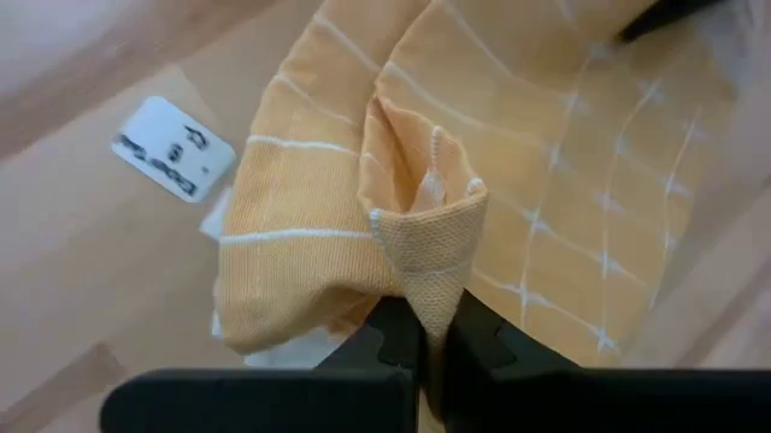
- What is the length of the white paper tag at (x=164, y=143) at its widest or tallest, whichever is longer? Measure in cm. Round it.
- about 5 cm
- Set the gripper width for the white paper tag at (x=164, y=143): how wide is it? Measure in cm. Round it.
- about 4 cm
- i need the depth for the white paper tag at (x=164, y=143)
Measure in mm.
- about 191 mm
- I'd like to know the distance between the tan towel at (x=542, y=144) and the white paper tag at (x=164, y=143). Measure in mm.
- about 193 mm
